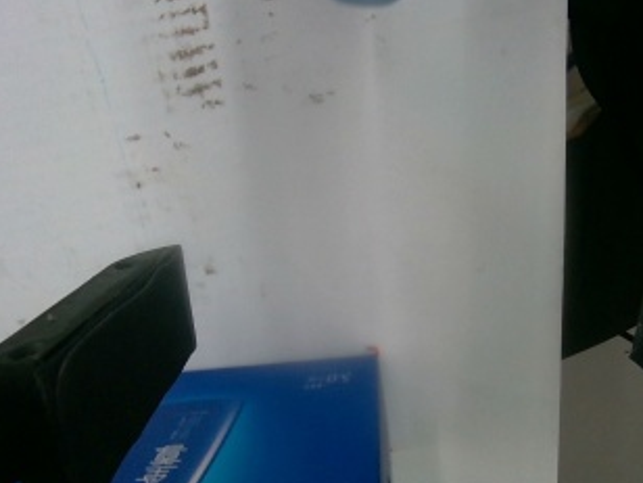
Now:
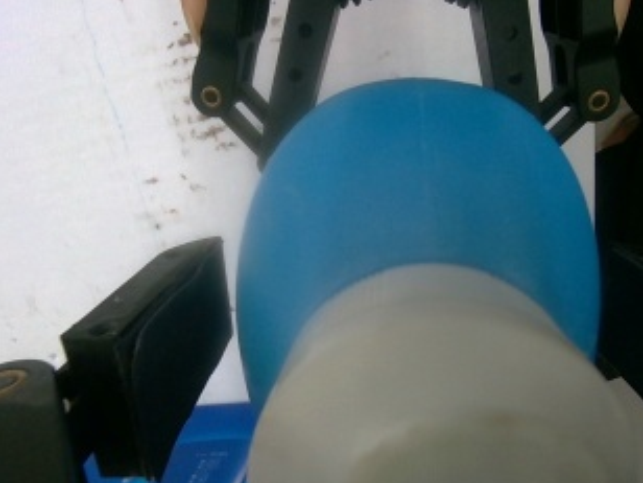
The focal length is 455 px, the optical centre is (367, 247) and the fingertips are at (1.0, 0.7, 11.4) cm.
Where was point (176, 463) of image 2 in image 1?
[157, 423]
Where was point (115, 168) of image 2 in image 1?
[96, 124]
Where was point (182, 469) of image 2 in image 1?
[163, 428]
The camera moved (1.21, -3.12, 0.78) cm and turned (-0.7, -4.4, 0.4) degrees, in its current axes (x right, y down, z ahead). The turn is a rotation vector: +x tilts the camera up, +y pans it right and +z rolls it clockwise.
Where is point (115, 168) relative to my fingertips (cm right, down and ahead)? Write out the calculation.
Same point in image 1: (96, 124)
Lens distortion: small
Without the rotation = (96, 124) rotated by (0.7, 4.4, -0.4) degrees = (140, 125)
Parallax in y = 125 − 168 = -43 px
Pixels from centre = 125 − 247 = -122 px
Depth = (focal length × move down − pixels from centre × move ahead) ÷ parallax = (455 × (-3.12) − (-122) × 0.78) ÷ (-43) = (-1419.6 − (-95.16)) ÷ (-43) = -1324.44 ÷ (-43) = 30.8 cm
Right of the camera ≈ -17.3 cm
Down from the camera ≈ -5.4 cm
From the fingertips = (right, down, depth) − fingertips = (-17.3, -5.4, 30.8) − (1.0, 0.7, 11.4) = (-18.3, -6.1, 19.4) cm
Between the fingers? no
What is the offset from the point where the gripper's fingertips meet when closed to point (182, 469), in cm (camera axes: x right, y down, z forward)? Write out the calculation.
Same point in image 1: (163, 428)
Lens distortion: small
Without the rotation = (163, 428) rotated by (0.7, 4.4, -0.4) degrees = (206, 417)
Parallax in y = 417 − 469 = -52 px
Pixels from centre = 417 − 247 = 170 px
Depth = (focal length × move down − pixels from centre × move ahead) ÷ parallax = (455 × (-3.12) − 170 × 0.78) ÷ (-52) = (-1419.6 − 132.6) ÷ (-52) = -1552.2 ÷ (-52) = 29.9 cm
Right of the camera ≈ -12.3 cm
Down from the camera ≈ 14.7 cm
From the fingertips = (right, down, depth) − fingertips = (-12.3, 14.7, 29.9) − (1.0, 0.7, 11.4) = (-13.3, 14.0, 18.5) cm
Between the fingers? no
